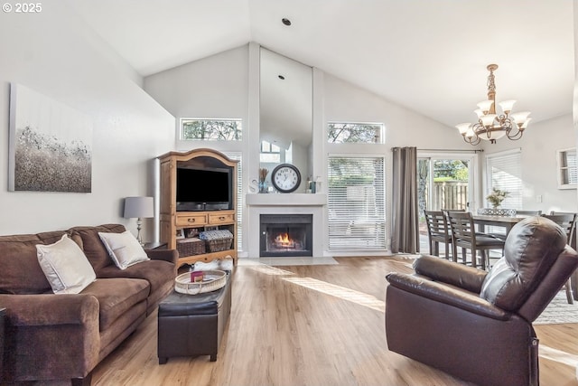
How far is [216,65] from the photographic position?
17.9ft

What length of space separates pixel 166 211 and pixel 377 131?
4316 millimetres

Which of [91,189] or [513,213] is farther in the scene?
[513,213]

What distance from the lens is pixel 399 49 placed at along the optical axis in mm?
4141

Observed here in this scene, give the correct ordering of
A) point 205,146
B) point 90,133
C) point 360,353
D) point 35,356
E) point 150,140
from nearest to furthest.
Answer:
point 35,356, point 360,353, point 90,133, point 150,140, point 205,146

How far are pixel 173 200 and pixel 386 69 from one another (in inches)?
159

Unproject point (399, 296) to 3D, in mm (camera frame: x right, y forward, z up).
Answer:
(760, 1930, -713)

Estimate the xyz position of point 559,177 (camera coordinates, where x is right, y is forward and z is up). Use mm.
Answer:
(4155, 4316, 236)

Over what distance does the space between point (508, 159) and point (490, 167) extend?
1.34ft

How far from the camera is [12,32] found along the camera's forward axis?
215cm

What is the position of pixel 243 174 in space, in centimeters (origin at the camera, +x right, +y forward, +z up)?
(-88, 541, 35)

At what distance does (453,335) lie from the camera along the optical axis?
5.60ft

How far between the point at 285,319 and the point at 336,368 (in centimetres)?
83

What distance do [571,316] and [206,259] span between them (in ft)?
14.4

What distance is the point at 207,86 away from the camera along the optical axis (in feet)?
17.8

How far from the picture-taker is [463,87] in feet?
14.8

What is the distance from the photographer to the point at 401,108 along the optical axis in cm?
584

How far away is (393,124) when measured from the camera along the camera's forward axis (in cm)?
581

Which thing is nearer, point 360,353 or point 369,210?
point 360,353

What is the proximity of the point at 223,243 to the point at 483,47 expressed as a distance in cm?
460

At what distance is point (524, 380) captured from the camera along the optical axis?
1.54m

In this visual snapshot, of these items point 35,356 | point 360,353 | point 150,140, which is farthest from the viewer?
point 150,140

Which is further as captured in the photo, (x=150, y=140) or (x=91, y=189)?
(x=150, y=140)
